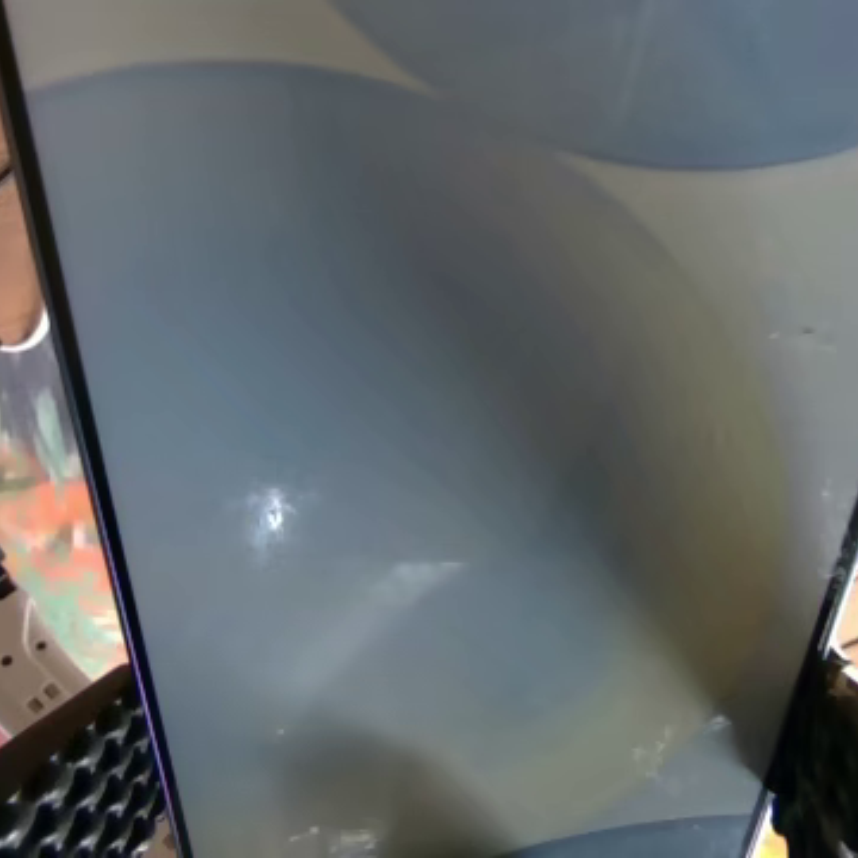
For the fingers to line up with the phone, the hand should shift 0.2 inches to the right.
From the lens, the phone is about 2.6 inches away.
